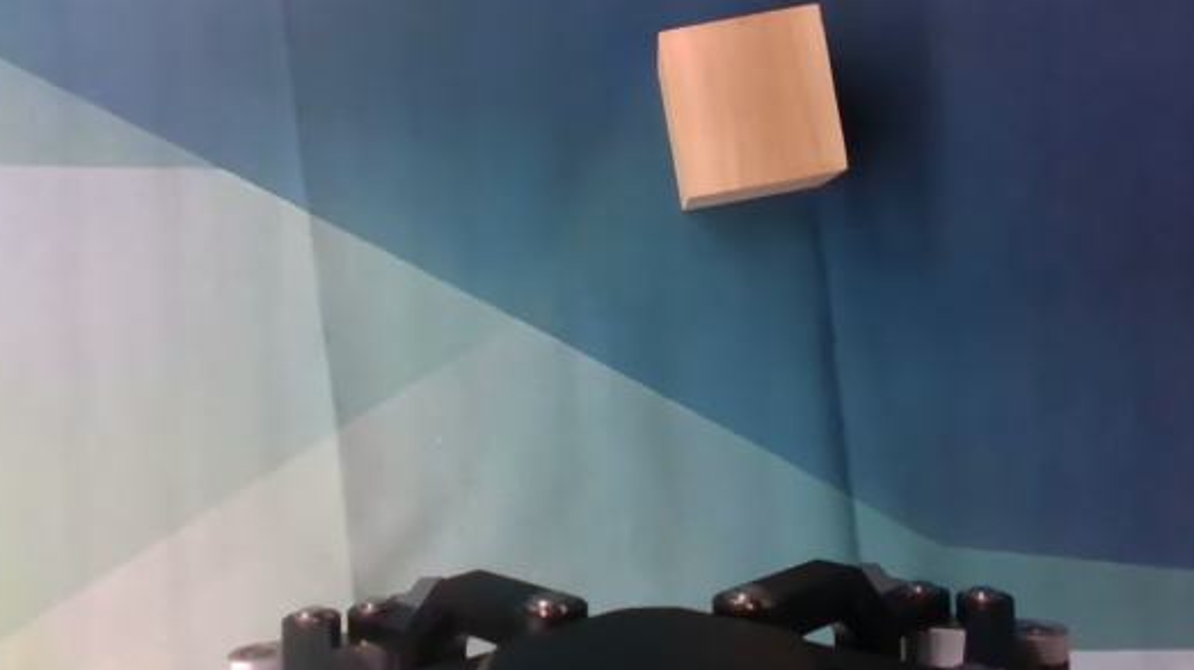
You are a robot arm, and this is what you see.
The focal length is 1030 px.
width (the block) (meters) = 0.060
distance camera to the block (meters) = 0.373
